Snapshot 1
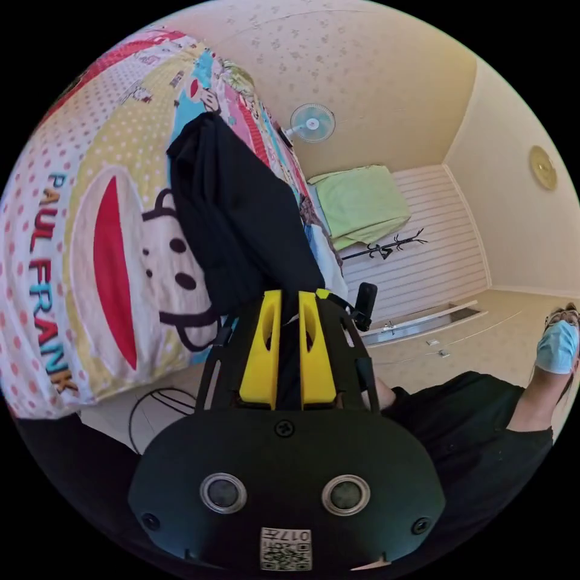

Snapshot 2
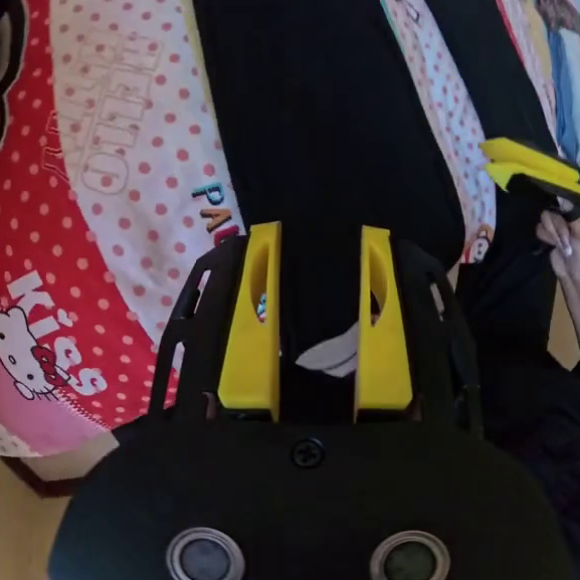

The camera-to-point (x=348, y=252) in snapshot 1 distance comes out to 2.20 m.
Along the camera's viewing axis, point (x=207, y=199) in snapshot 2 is 0.20 m out.
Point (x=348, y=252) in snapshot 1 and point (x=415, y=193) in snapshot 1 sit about 1.39 m from each other.
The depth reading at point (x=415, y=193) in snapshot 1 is 1.80 m.
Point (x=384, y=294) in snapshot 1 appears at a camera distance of 2.18 m.
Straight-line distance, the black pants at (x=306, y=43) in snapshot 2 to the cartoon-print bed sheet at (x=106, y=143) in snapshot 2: 0.19 m.
